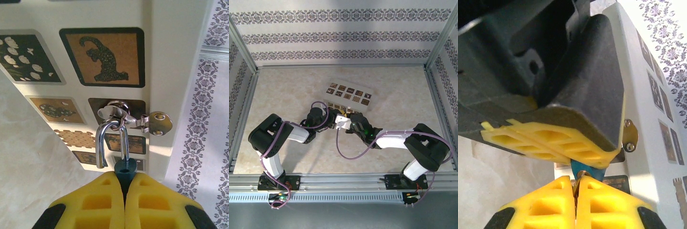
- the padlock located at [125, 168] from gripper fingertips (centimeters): 1
